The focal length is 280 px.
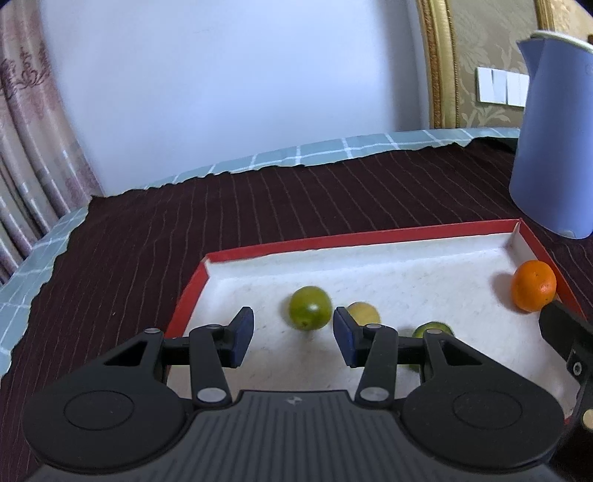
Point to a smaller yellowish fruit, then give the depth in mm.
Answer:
(365, 312), 184 mm

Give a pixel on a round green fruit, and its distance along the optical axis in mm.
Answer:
(309, 308), 196 mm

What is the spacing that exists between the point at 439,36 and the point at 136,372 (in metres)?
0.706

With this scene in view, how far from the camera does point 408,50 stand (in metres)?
0.530

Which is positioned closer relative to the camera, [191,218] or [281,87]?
[191,218]

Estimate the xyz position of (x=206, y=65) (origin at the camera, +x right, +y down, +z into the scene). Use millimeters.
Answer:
(-245, -504, 626)

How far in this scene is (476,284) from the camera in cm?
20.0

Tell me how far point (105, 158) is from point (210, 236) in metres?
0.866

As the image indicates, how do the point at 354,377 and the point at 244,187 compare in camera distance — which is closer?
the point at 354,377

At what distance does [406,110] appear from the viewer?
2.120ft

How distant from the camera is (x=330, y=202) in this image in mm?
342

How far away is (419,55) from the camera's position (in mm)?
495

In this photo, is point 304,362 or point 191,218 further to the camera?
point 191,218

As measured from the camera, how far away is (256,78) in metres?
0.646

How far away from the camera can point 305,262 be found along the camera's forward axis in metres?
0.248

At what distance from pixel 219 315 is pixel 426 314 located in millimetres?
175

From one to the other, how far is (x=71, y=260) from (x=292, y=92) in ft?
2.155

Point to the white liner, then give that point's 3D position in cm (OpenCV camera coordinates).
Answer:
[374,270], at (7.1, 2.1, 24.0)

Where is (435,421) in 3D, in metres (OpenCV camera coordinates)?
(0.031, 0.038, 0.047)

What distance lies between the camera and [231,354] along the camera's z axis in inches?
3.86
